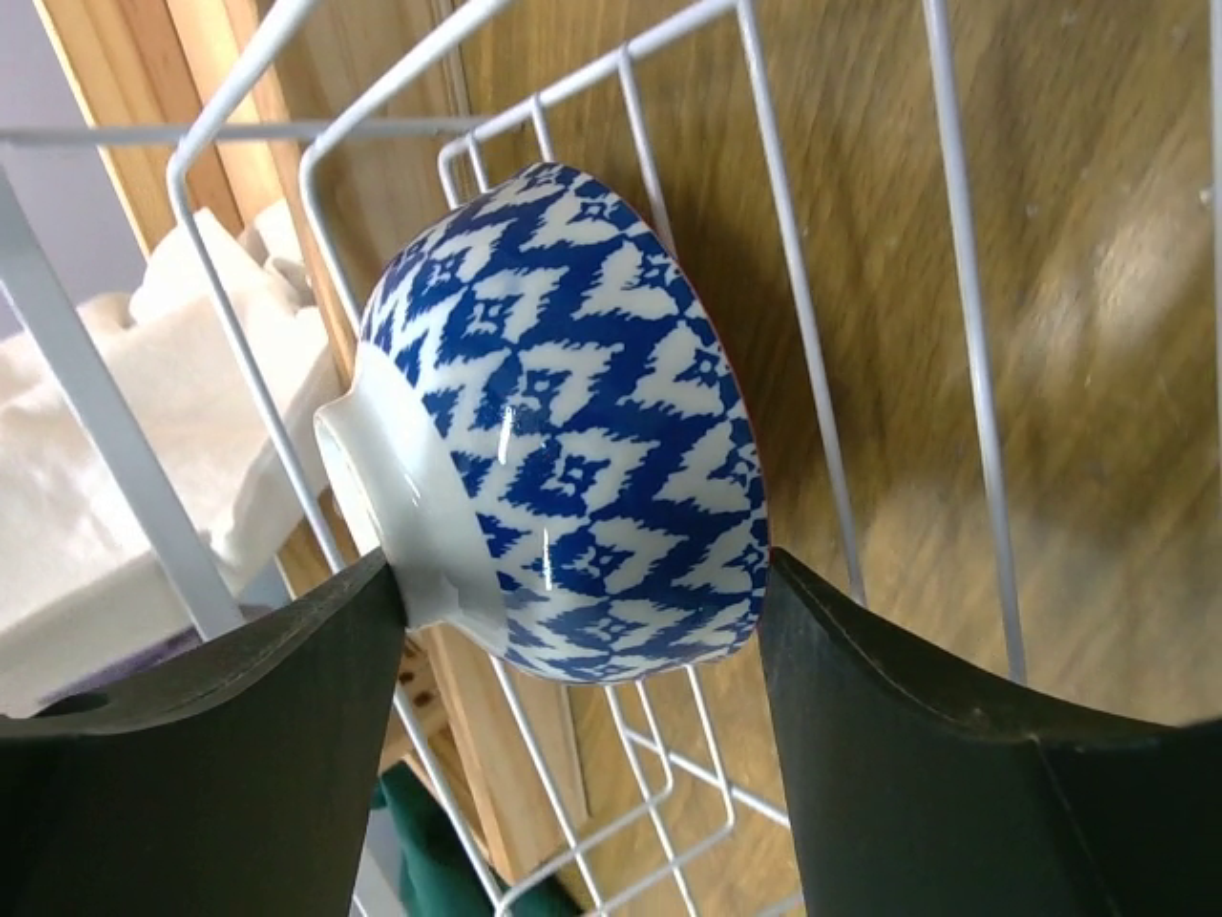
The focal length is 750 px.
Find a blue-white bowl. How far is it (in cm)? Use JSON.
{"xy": [541, 447], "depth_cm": 11.9}
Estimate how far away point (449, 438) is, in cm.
12.3
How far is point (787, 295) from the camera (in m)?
0.155
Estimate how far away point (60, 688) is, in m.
0.175
